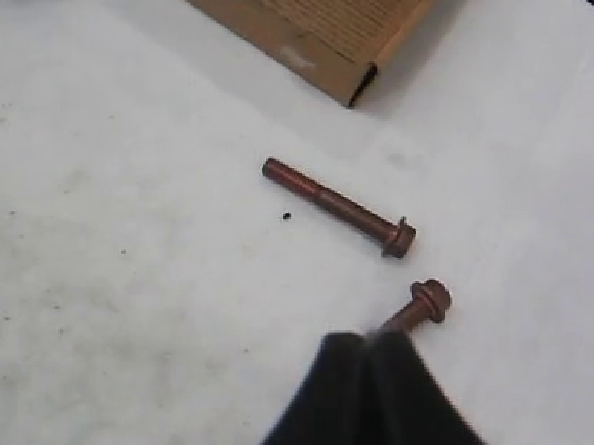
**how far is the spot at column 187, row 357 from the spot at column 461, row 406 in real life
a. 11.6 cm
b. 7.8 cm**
a

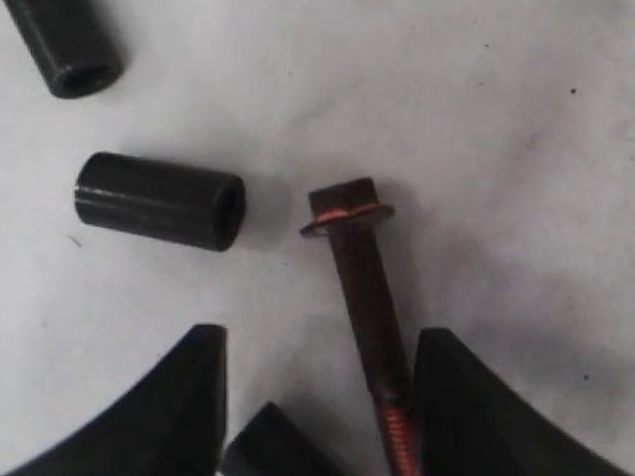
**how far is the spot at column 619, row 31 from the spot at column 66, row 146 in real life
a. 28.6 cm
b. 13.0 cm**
b

